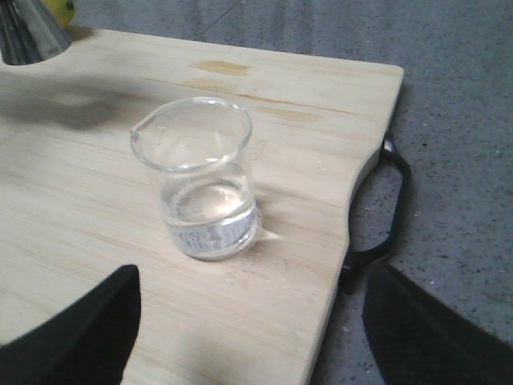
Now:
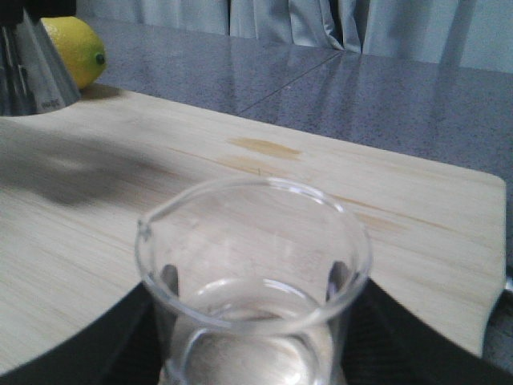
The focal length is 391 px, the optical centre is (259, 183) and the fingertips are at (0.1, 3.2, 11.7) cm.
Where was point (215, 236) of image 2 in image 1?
[176, 136]
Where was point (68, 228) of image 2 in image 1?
[82, 149]
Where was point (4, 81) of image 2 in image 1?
[16, 39]
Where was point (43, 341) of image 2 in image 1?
[87, 215]
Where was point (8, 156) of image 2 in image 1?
[20, 101]
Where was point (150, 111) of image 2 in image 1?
[121, 46]
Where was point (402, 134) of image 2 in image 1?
[339, 37]
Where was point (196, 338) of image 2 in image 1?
[178, 199]
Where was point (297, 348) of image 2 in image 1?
[234, 192]
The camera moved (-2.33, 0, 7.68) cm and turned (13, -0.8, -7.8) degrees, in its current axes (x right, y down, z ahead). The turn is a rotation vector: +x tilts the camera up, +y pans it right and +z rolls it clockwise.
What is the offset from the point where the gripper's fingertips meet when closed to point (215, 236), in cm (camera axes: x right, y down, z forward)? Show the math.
In image 1: (176, 136)
Lens distortion: small
Without the rotation = (176, 136) rotated by (-13, 0.8, 7.8) degrees = (183, 214)
Parallax in x = 183 - 215 = -32 px
Pixels from centre = 183 - 259 = -76 px
Depth = (focal length · move right - pixels from centre · move ahead) / parallax = (391 · (-2.33) - (-76) · 7.68) / (-32) = (-911.03 - (-583.68)) / (-32) = -327.35 / (-32) = 10.2 cm
Right of the camera = (x - centre x) · depth / focal length = (215 - 259) · 10.2 / 391 = -1.1 cm
Down from the camera = (y - centre y) · depth / focal length = (236 - 183) · 10.2 / 391 = 1.4 cm
Offset = (right, down, depth) - fingertips = (-1.1, 1.4, 10.2) - (0.1, 3.2, 11.7) = (-1.2, -1.8, -1.5) cm
Between the fingers? no
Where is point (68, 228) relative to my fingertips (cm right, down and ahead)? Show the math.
In image 1: (82, 149)
Lens distortion: small
Without the rotation = (82, 149) rotated by (-13, 0.8, 7.8) degrees = (89, 214)
Parallax in x = 89 - 68 = 21 px
Pixels from centre = 89 - 259 = -170 px
Depth = (focal length · move right - pixels from centre · move ahead) / parallax = (391 · (-2.33) - (-170) · 7.68) / 21 = (-911.03 - (-1305.6)) / 21 = 394.57 / 21 = 18.8 cm
Right of the camera = (x - centre x) · depth / focal length = (68 - 259) · 18.8 / 391 = -9.2 cm
Down from the camera = (y - centre y) · depth / focal length = (228 - 183) · 18.8 / 391 = 2.2 cm
Offset = (right, down, depth) - fingertips = (-9.2, 2.2, 18.8) - (0.1, 3.2, 11.7) = (-9.3, -1.0, 7.1) cm
Between the fingers? no
